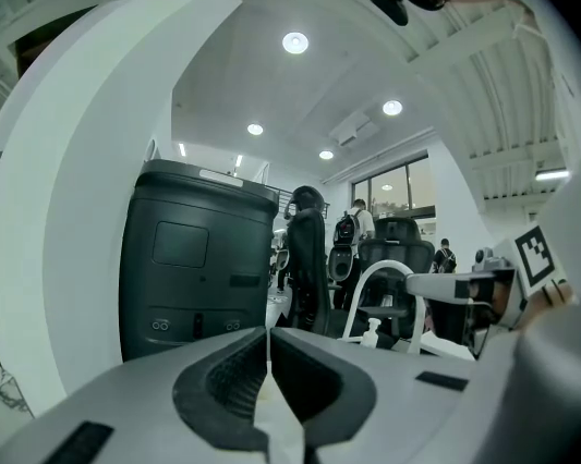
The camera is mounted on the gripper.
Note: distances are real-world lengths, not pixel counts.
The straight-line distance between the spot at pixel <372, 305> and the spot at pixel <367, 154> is 6.49 meters.
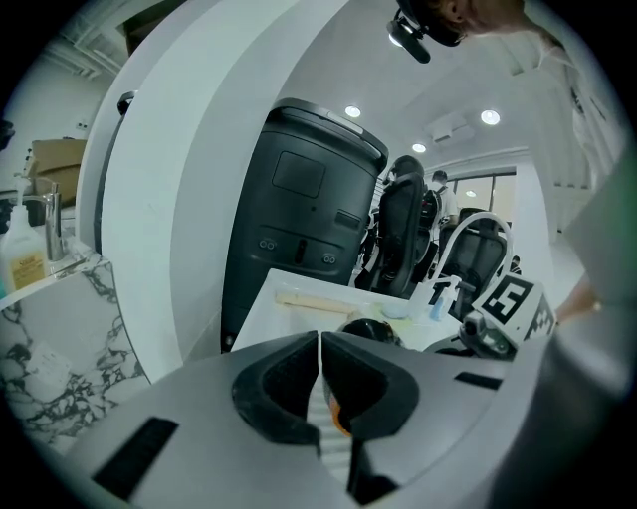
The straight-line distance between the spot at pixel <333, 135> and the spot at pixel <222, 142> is 0.39 meters.
